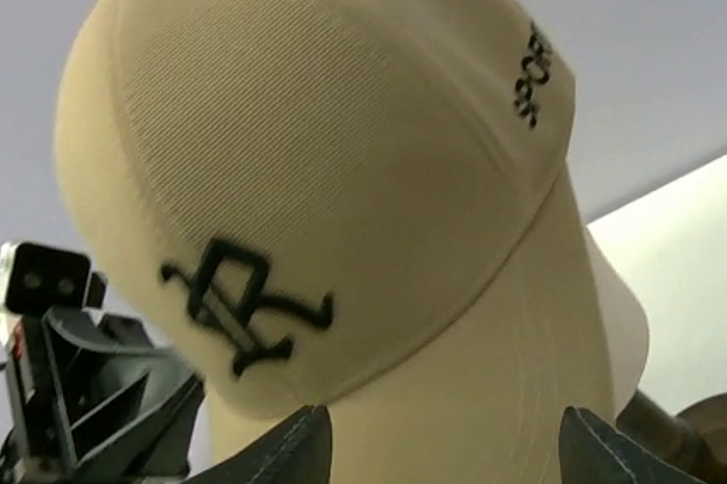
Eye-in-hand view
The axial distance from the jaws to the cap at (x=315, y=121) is 0.075 m.
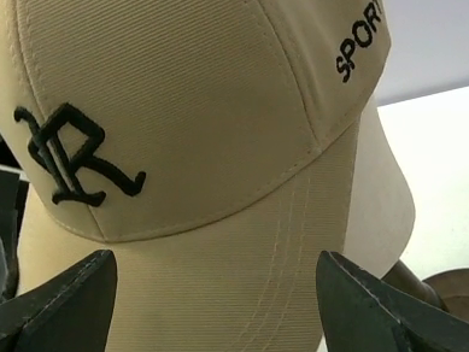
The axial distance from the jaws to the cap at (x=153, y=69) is 0.039 m.
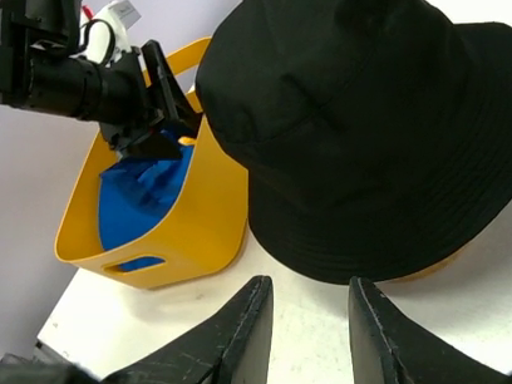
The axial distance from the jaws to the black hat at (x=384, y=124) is 0.145 m.
